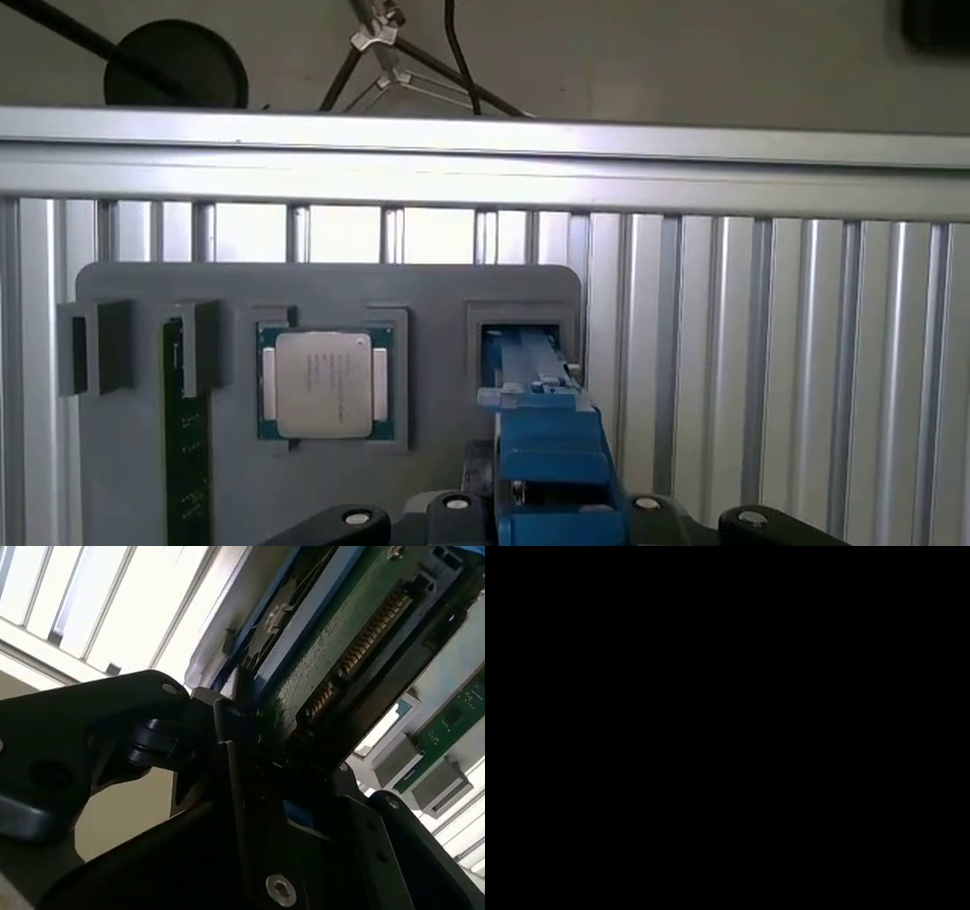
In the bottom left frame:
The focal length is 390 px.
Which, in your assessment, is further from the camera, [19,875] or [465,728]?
[465,728]

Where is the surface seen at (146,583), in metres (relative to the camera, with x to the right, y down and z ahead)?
(-0.056, -0.085, 0.227)

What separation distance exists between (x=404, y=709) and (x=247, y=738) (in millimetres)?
163

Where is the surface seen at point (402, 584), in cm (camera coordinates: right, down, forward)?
(4.0, -3.6, 9.5)

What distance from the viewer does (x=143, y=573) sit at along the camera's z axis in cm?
22.4

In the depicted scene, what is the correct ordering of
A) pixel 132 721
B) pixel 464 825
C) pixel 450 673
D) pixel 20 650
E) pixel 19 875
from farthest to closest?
pixel 464 825, pixel 20 650, pixel 450 673, pixel 132 721, pixel 19 875

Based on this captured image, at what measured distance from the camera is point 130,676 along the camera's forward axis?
0.353 ft

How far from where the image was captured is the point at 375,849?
0.088 metres

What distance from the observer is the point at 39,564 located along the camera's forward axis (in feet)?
0.741

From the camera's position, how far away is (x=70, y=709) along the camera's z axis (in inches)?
3.41

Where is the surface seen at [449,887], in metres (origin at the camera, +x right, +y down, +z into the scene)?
(0.049, 0.038, 0.091)

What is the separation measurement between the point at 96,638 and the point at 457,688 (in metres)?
0.230

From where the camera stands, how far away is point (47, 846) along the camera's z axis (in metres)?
0.068

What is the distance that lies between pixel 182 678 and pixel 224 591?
0.211 ft

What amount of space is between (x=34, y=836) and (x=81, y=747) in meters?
0.020

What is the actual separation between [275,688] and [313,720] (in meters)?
0.026

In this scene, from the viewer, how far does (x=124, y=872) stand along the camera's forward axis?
67 millimetres

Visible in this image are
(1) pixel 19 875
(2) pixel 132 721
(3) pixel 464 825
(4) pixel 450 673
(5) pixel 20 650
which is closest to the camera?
(1) pixel 19 875

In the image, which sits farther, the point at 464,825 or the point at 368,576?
the point at 464,825

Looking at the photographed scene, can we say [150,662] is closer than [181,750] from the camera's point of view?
No

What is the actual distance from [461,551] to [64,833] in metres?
0.105

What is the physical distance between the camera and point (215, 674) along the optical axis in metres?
0.212

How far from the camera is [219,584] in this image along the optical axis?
0.736 feet
